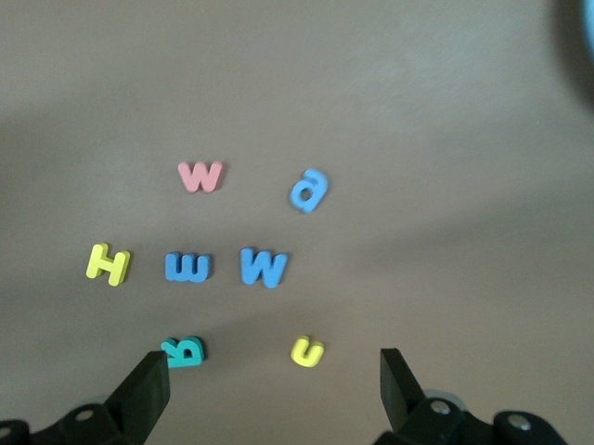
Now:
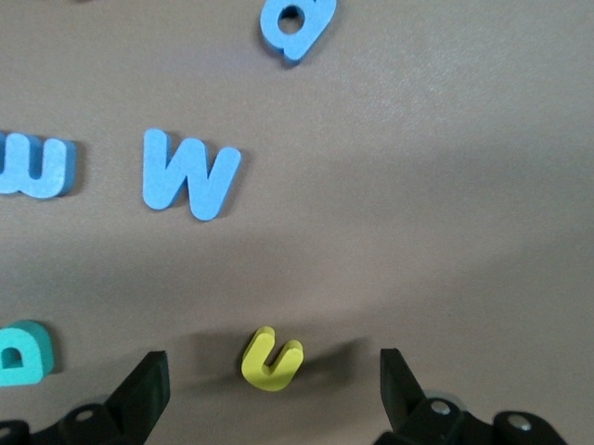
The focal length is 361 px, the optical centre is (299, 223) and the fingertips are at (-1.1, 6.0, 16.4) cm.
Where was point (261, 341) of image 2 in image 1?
[300, 342]
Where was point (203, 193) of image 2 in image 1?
[269, 275]
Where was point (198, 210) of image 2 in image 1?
[267, 283]
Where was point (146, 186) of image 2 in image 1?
[243, 274]
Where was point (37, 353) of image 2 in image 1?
[198, 351]
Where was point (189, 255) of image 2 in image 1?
[263, 303]
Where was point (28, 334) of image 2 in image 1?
[193, 342]
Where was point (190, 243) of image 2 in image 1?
[264, 298]
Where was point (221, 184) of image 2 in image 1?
[278, 271]
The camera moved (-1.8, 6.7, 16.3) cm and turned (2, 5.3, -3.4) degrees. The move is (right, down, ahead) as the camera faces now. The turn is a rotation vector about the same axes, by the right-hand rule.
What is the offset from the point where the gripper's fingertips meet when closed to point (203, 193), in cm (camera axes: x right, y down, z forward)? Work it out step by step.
Same point in image 1: (269, 275)
Lens distortion: small
Without the rotation = (269, 275) rotated by (-2, -5.3, 3.4) degrees = (231, 286)
Disparity in y = 286 − 193 = 93 px
Pixels from centre = 286 − 223 = 63 px
Depth = (focal length × move down − pixels from centre × move ahead) / disparity = (361 × 6.7 − 63 × 16.3) / 93 = (2418.7 − 1026.9) / 93 = 1391.8 / 93 = 15.0 cm
Right of the camera = (x − centre x) × depth / focal length = (203 − 299) × 15.0 / 361 = -4.0 cm
Down from the camera = (y − centre y) × depth / focal length = (193 − 223) × 15.0 / 361 = -1.2 cm
From the fingertips = (right, down, depth) − fingertips = (-4.0, -1.2, 15.0) − (-1.1, 6.0, 16.4) = (-2.9, -7.2, -1.4) cm
Is that point where the fingertips would close? no
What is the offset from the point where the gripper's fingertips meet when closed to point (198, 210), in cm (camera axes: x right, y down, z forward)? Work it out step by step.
Same point in image 1: (267, 283)
Lens distortion: small
Without the rotation = (267, 283) rotated by (-2, -5.3, 3.4) degrees = (229, 294)
Disparity in y = 294 − 210 = 84 px
Pixels from centre = 294 − 223 = 71 px
Depth = (focal length × move down − pixels from centre × move ahead) / disparity = (361 × 6.7 − 71 × 16.3) / 84 = (2418.7 − 1157.3) / 84 = 1261.4 / 84 = 15.0 cm
Right of the camera = (x − centre x) × depth / focal length = (198 − 299) × 15.0 / 361 = -4.2 cm
Down from the camera = (y − centre y) × depth / focal length = (210 − 223) × 15.0 / 361 = -0.5 cm
From the fingertips = (right, down, depth) − fingertips = (-4.2, -0.5, 15.0) − (-1.1, 6.0, 16.4) = (-3.1, -6.5, -1.4) cm
Is that point where the fingertips would close? no
